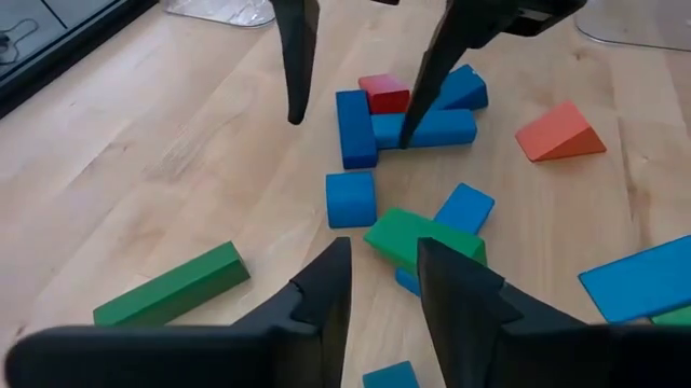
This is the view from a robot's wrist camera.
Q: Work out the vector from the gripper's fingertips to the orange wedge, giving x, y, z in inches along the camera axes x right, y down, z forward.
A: (5.4, -2.6, 5.2)
